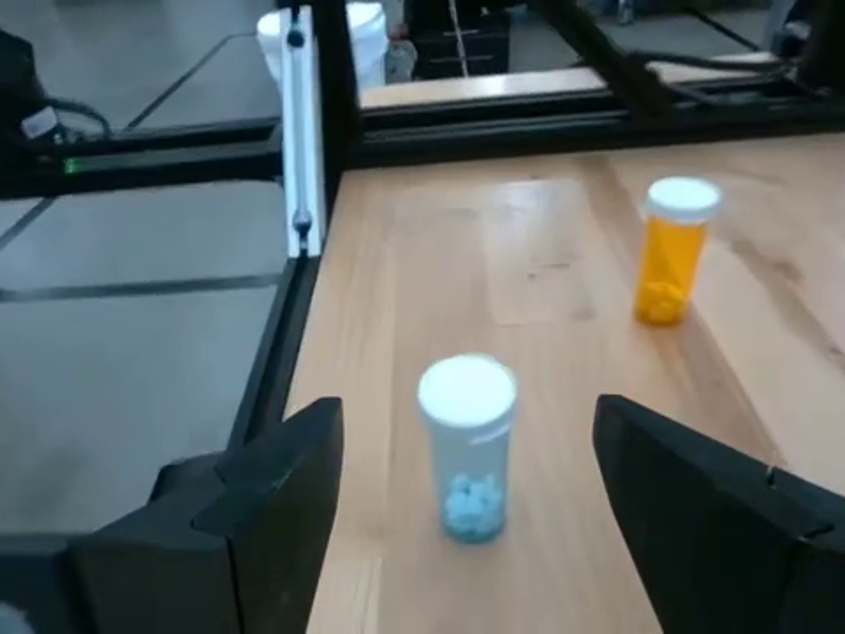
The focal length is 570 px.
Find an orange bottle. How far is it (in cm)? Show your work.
Position in the image: (675, 247)
Opposite edges: (645, 323), (690, 176)
Size in pixels = sqrt((690 - 645)^2 + (323 - 176)^2) = 154 px
Real size: about 6.5 cm
Depth = focal length * real size / size in pixels = 570 * 6.5 / 154 = 24.1 cm
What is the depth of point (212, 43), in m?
4.03
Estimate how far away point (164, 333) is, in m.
1.65
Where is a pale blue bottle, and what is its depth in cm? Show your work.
Position in the image: (465, 446)
Opposite edges: (432, 449), (509, 449)
Size in pixels = 509 - 432 = 77 px
Real size: about 2.2 cm
Depth = focal length * real size / size in pixels = 570 * 2.2 / 77 = 16.3 cm
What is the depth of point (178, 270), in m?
1.91
